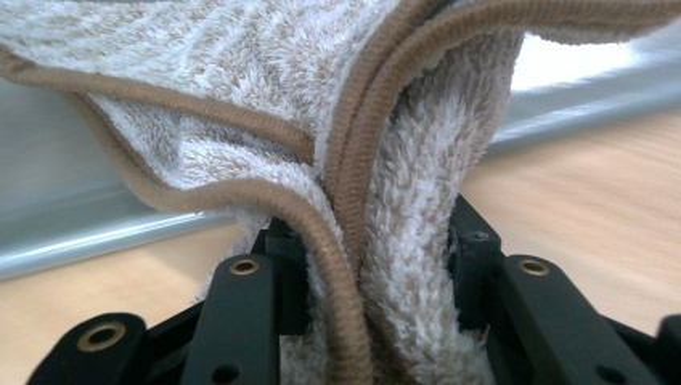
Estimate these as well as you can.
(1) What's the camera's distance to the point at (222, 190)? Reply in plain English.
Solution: Roughly 3.7 in from the viewpoint.
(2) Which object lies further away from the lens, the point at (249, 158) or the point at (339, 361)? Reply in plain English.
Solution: The point at (249, 158) is deeper.
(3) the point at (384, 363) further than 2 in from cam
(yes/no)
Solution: yes
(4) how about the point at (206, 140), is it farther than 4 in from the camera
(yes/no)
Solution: yes
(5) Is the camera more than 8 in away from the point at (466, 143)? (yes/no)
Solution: no
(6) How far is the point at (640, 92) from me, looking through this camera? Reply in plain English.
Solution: 5.7 in from the camera.
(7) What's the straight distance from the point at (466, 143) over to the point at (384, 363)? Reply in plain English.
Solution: I'd say 2.2 in.
